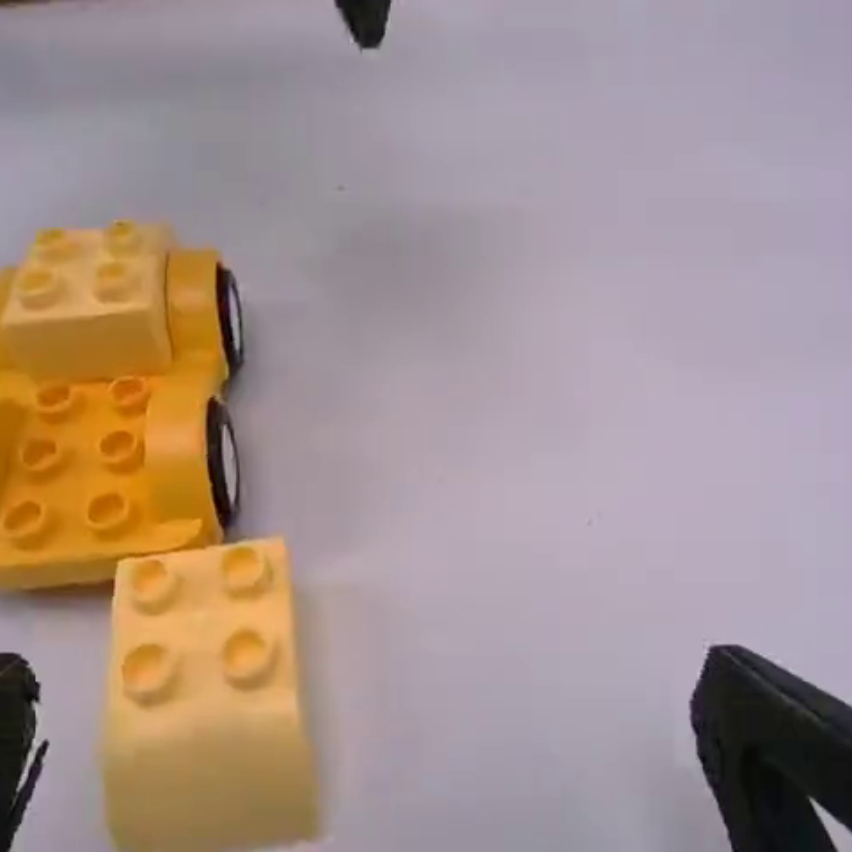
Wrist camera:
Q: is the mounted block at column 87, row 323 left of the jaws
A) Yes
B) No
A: A)
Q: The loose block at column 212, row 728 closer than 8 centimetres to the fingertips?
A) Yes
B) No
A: A)
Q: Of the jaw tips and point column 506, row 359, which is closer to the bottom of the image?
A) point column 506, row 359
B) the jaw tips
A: B)
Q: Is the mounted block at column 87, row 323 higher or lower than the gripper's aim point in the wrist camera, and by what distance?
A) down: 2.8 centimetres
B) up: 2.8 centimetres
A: B)
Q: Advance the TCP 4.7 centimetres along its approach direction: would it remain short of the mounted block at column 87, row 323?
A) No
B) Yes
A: B)
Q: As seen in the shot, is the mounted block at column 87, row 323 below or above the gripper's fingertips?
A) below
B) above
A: B)
